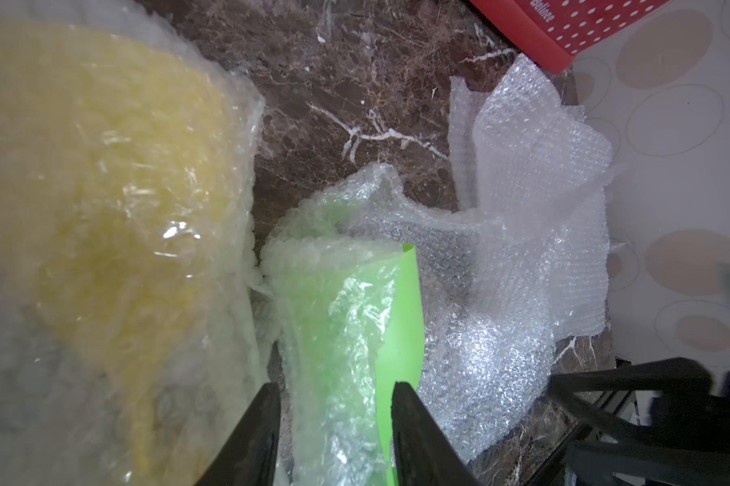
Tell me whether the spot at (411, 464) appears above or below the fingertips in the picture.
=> The spot at (411, 464) appears below the fingertips in the picture.
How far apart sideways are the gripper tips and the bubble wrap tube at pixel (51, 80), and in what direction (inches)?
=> From here, 3 inches to the left.
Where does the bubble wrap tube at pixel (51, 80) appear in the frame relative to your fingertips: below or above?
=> In the frame, the bubble wrap tube at pixel (51, 80) is above the fingertips.
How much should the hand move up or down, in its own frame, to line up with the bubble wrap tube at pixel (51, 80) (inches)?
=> Shift 4 inches up.
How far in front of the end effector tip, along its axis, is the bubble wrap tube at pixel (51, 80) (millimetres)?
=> That'd be 25 millimetres.
